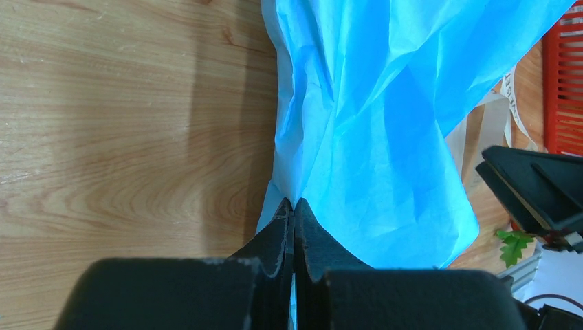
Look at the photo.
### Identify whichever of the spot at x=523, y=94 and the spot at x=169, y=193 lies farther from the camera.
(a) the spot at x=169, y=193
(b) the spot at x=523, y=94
b

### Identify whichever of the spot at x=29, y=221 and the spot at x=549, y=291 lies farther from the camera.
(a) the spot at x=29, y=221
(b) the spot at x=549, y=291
b

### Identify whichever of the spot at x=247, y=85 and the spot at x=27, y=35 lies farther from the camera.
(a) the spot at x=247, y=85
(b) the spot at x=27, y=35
a

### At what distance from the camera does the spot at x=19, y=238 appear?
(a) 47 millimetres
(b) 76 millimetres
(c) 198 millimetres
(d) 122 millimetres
d

